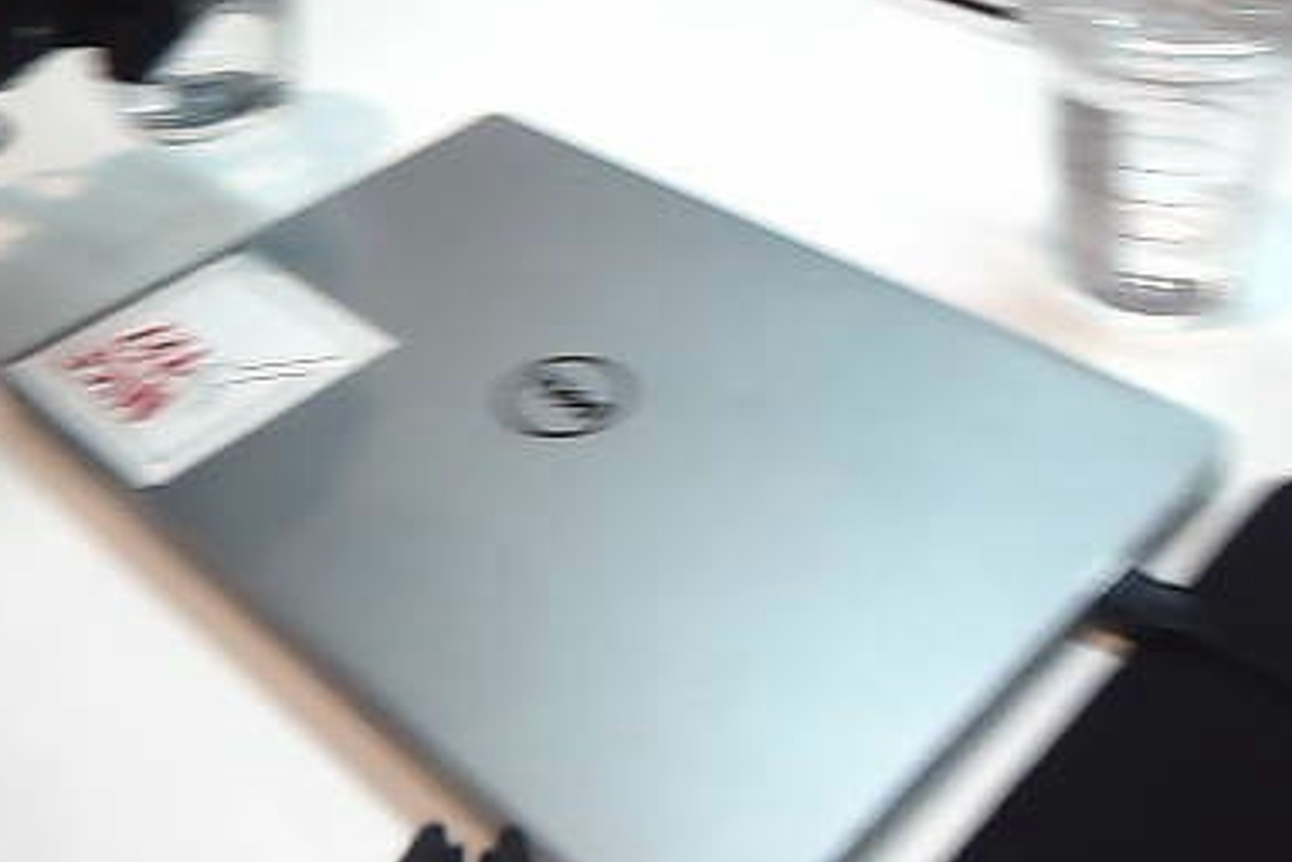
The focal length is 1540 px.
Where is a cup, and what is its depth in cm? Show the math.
Location: (1181, 28)
Edges: (1057, 72), (1274, 148)
Size in the image = sqrt((1274 - 1057)^2 + (148 - 72)^2) = 230 px
Physical size: about 7.1 cm
Distance from the camera = focal length * physical size / size in the image = 1540 * 7.1 / 230 = 47.5 cm
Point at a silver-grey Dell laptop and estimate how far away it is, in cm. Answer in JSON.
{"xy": [683, 520], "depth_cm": 42.9}
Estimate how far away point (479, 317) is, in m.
0.514
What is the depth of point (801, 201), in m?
0.599
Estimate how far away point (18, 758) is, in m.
0.399
